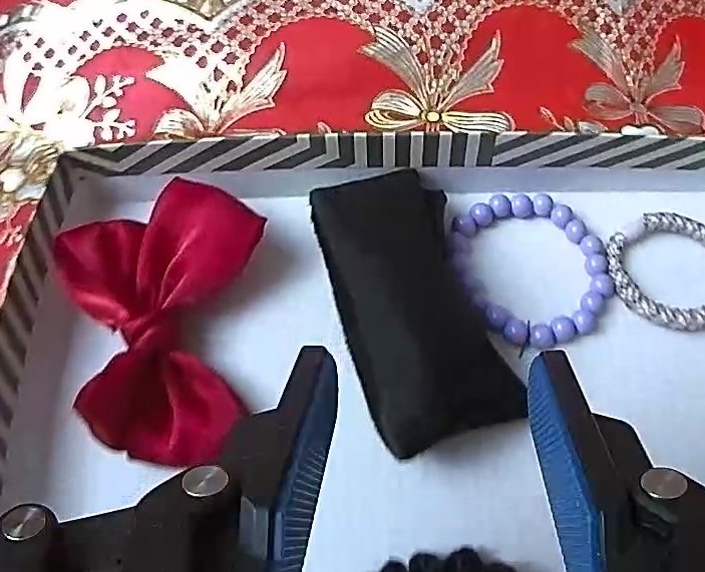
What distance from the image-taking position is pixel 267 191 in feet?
0.848

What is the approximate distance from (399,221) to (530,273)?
59mm

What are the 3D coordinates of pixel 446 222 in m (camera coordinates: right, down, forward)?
(0.038, -0.026, 0.250)

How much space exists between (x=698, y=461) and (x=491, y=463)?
79mm

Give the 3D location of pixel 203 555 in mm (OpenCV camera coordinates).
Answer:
(-20, 35, 74)

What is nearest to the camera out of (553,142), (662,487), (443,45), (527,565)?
(662,487)

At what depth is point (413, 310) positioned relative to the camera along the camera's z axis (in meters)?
0.202

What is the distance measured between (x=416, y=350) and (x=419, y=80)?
15.2cm

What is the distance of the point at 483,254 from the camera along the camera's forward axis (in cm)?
24.5

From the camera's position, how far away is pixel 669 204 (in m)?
0.251

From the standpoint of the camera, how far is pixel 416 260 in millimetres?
212

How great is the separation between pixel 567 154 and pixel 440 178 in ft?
0.175

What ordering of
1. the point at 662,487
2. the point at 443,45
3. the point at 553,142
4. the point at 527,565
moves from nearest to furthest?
the point at 662,487 < the point at 527,565 < the point at 553,142 < the point at 443,45

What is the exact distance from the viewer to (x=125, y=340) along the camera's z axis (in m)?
0.213

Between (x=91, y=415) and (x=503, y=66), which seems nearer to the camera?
(x=91, y=415)

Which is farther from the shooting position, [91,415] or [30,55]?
[30,55]

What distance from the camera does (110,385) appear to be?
19.7cm

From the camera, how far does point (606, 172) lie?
24.5 centimetres

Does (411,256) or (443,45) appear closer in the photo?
(411,256)

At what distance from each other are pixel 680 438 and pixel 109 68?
0.316 metres

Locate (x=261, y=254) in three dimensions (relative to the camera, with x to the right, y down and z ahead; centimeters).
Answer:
(-3.7, -1.2, 25.0)

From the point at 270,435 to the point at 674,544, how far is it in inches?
2.40

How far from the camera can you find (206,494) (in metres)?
0.081
